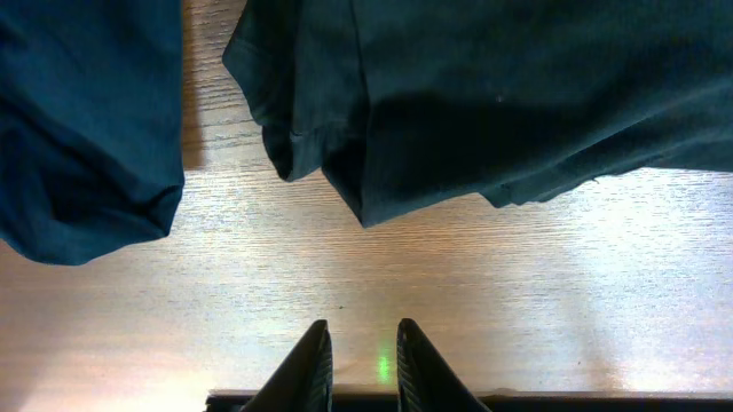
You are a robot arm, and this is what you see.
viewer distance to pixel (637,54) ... 12 centimeters
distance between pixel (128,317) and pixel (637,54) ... 36 centimeters
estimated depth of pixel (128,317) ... 30 centimeters
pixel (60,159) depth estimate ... 14 centimeters
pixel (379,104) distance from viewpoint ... 14 centimeters
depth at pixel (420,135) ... 14 centimeters
